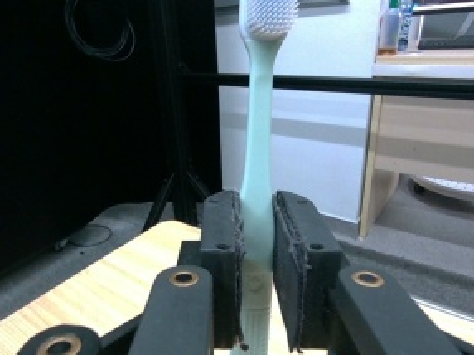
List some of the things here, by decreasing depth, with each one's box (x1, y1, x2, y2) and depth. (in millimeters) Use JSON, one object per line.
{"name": "black coiled cable", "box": [65, 0, 136, 61], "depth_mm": 1442}
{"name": "clear plastic bottle", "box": [378, 0, 401, 55], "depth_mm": 1232}

